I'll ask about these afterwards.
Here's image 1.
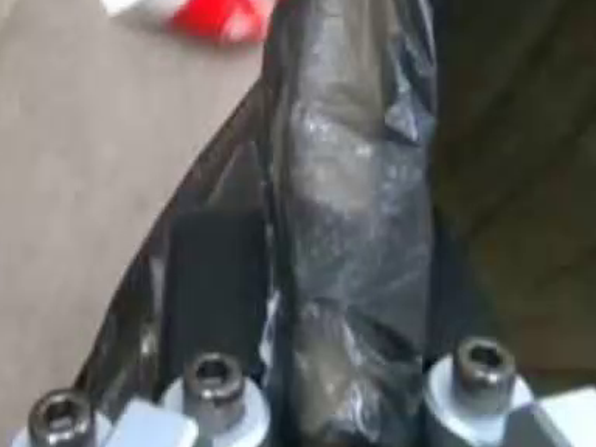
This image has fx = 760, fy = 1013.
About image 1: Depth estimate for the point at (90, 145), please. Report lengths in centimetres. about 42.5 cm
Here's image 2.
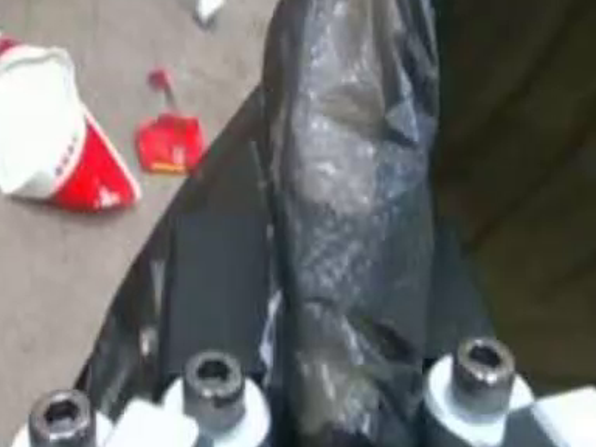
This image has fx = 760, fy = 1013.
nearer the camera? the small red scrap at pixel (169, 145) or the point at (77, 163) the point at (77, 163)
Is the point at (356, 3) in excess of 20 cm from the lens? nope
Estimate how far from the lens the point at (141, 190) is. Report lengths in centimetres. about 66.6 cm
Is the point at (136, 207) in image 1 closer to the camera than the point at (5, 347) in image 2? yep
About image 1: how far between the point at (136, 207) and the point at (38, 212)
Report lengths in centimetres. about 5.9 cm
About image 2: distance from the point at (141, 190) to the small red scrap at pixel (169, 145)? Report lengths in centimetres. about 5.6 cm
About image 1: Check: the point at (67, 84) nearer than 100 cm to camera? yep
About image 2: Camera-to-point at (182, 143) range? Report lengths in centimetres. about 71.7 cm
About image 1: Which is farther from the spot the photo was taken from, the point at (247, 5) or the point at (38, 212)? the point at (247, 5)
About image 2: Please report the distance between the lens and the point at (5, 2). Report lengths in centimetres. about 68.2 cm
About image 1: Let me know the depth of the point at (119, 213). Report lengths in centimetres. about 41.9 cm
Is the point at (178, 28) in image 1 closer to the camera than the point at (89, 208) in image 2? yep
